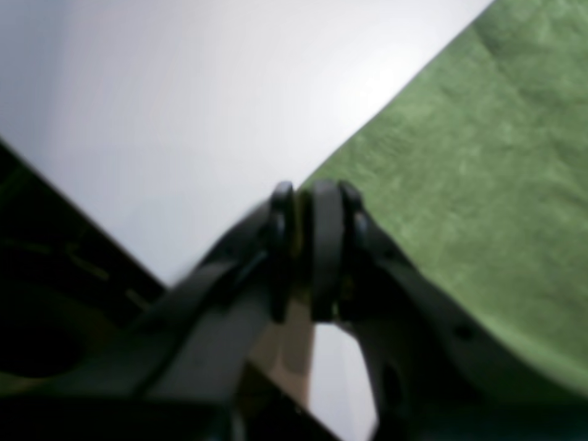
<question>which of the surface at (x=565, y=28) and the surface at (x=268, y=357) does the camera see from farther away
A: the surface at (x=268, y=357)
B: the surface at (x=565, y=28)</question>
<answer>B</answer>
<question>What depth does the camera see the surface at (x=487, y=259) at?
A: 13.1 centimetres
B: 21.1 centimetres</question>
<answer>A</answer>
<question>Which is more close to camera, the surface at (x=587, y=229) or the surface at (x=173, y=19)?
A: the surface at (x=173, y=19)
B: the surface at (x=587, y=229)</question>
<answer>A</answer>
